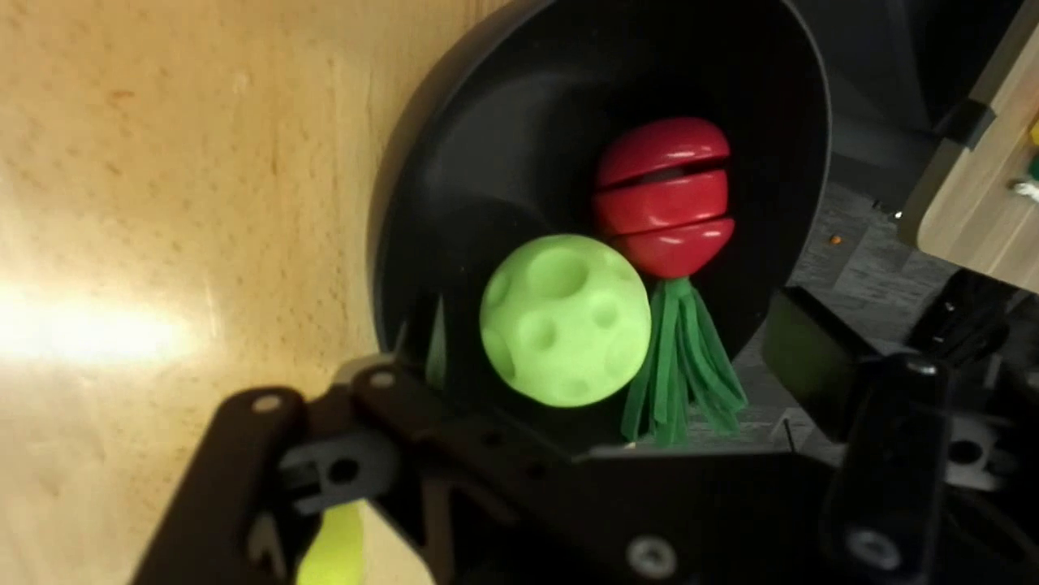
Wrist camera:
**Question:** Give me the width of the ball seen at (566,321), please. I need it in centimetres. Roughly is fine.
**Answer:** 6 cm

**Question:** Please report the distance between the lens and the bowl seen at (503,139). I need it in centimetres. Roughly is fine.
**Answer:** 22 cm

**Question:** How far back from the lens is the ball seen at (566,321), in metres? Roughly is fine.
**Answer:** 0.20 m

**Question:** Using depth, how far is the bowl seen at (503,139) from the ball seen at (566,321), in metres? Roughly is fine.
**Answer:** 0.07 m

